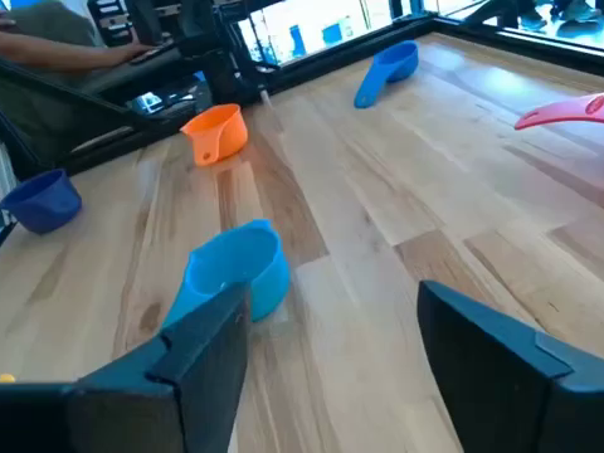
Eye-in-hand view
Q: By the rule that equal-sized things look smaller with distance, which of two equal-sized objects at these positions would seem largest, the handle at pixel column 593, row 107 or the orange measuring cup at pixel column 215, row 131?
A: The handle
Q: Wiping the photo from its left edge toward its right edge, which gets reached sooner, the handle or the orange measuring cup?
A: The orange measuring cup
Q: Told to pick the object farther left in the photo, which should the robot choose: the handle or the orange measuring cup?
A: The orange measuring cup
